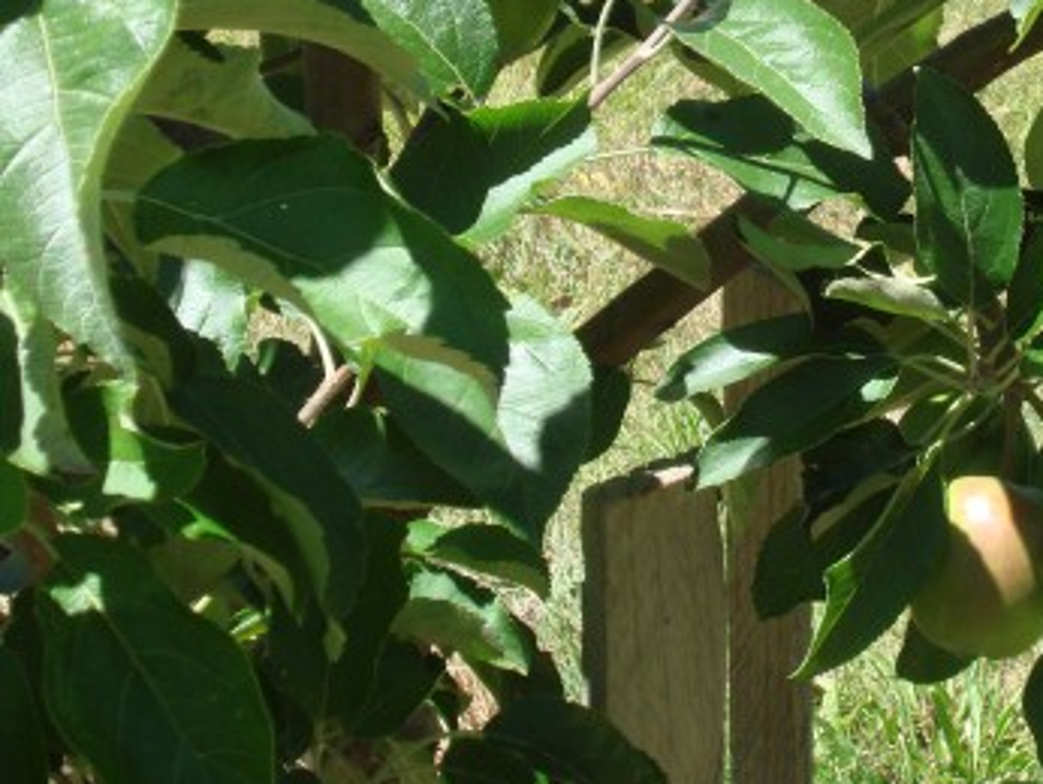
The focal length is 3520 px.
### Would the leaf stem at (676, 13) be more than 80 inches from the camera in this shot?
No

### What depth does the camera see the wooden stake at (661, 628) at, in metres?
Approximately 1.322 metres.

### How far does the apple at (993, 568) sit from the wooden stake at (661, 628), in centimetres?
About 27.7 centimetres apart.

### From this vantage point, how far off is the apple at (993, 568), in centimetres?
Somewhere near 107.3 centimetres.

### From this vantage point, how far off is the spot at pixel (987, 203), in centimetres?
Roughly 109.3 centimetres.

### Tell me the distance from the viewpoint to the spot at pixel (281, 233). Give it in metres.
The camera is 0.868 metres from the spot at pixel (281, 233).

